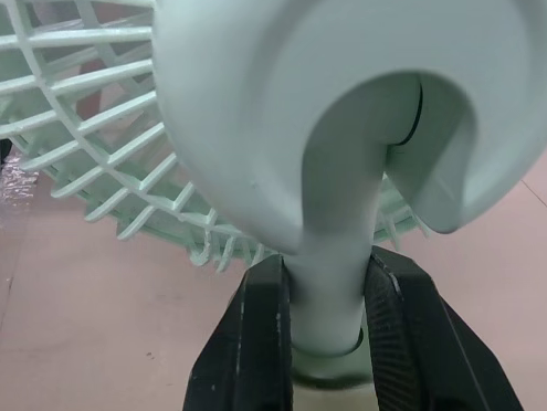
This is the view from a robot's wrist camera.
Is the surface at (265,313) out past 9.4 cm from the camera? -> No
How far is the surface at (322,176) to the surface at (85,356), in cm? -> 19 cm
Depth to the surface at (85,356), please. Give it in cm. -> 21 cm
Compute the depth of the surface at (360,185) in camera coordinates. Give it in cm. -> 7 cm
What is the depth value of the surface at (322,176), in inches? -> 3 in
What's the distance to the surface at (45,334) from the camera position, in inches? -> 9 in
